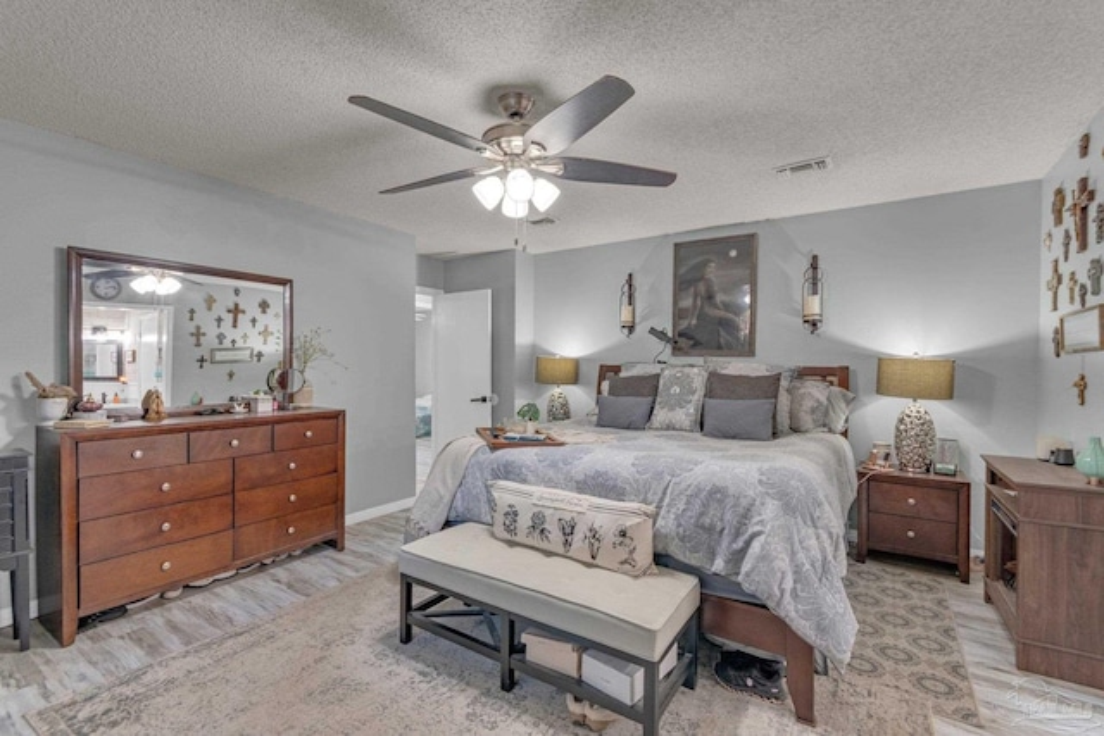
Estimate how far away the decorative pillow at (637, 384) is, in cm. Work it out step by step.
Endpoints: (608, 382), (658, 385)
True size ≈ 39.4 cm
Apparent size = sqrt((658 - 608)^2 + (385 - 382)^2) = 50 px
Focal length ≈ 510 px
Distance = focal length * true size / apparent size = 510 * 39.4 / 50 = 401.9 cm
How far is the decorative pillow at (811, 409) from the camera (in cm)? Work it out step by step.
Endpoints: (809, 379), (809, 432)
True size ≈ 37.1 cm
Apparent size = 432 - 379 = 53 px
Distance = focal length * true size / apparent size = 510 * 37.1 / 53 = 357.0 cm
